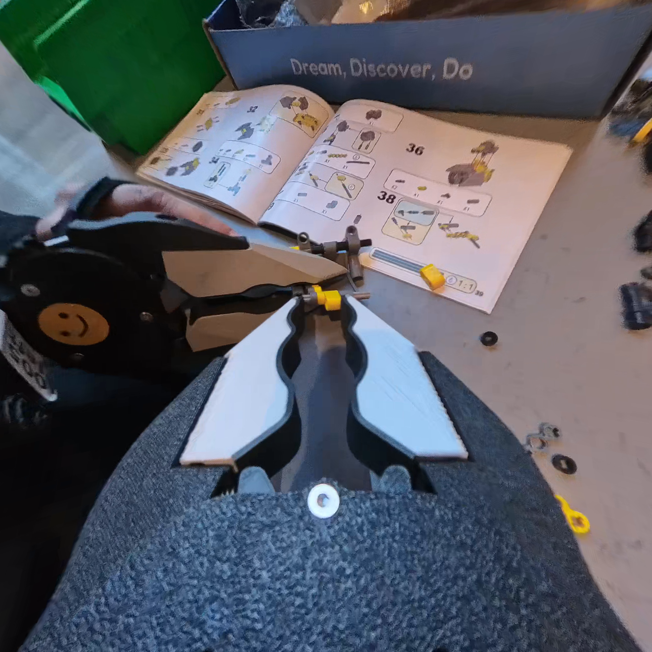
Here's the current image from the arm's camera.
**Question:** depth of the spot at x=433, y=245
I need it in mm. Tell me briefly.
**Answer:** Looks like 178 mm.

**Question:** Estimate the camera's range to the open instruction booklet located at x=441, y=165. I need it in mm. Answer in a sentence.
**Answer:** The camera is 195 mm from the open instruction booklet located at x=441, y=165.

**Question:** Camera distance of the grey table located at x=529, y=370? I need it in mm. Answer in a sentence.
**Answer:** The depth is 140 mm.

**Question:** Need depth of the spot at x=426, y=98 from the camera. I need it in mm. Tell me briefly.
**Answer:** Roughly 212 mm.

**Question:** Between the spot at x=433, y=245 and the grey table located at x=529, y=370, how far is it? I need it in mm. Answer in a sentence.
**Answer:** It's about 91 mm.

